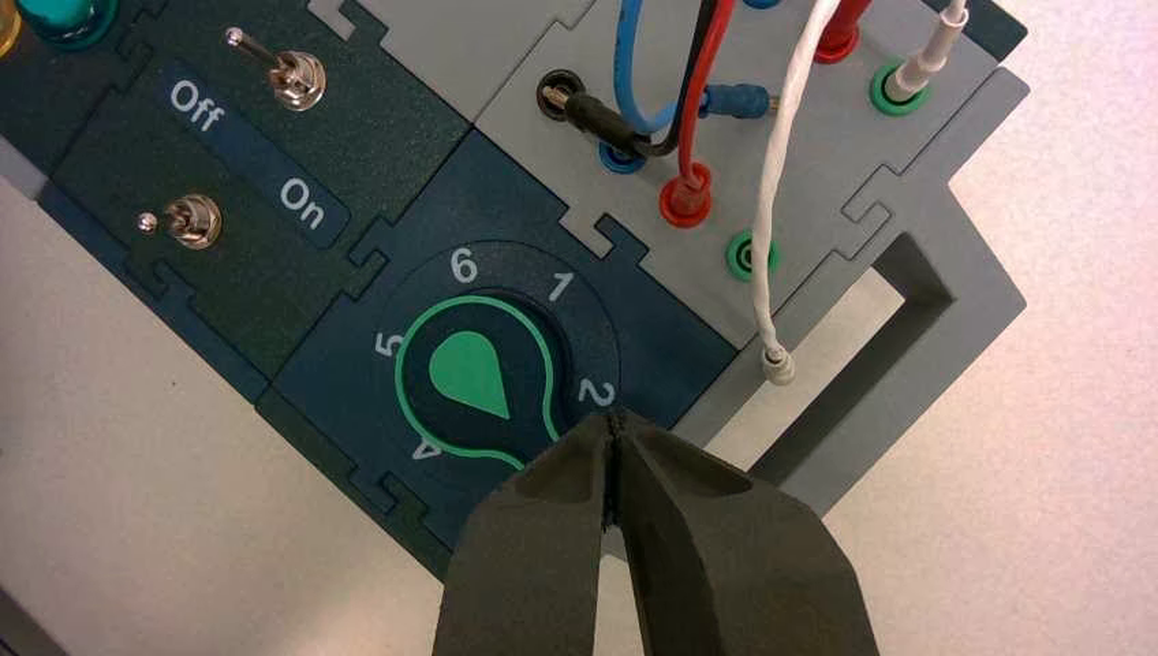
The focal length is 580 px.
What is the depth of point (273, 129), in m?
0.172
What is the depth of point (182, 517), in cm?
27.9
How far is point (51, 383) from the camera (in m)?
0.284
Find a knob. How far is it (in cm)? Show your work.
Pixel: (475, 379)
Edge pixels: (469, 456), (493, 295)
Size in the image = sqrt((493 - 469)^2 + (456 - 295)^2) = 163 px
Actual size ≈ 4.2 cm
Depth = focal length * actual size / size in the image = 580 * 4.2 / 163 = 14.9 cm
